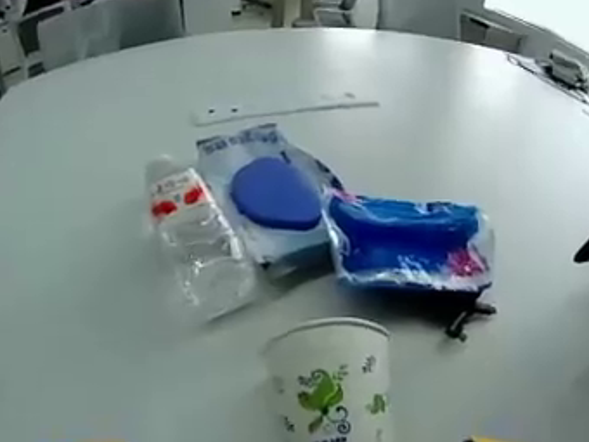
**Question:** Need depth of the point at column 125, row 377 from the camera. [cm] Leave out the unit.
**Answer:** 21.2

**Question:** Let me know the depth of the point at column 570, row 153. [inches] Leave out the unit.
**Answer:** 22.5

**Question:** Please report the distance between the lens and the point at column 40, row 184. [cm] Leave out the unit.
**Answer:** 37.9

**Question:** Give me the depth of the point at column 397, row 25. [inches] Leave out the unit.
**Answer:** 52.7

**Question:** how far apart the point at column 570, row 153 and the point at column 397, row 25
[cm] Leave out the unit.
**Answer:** 103.1

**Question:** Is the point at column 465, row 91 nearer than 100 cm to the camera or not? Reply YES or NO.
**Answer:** YES.

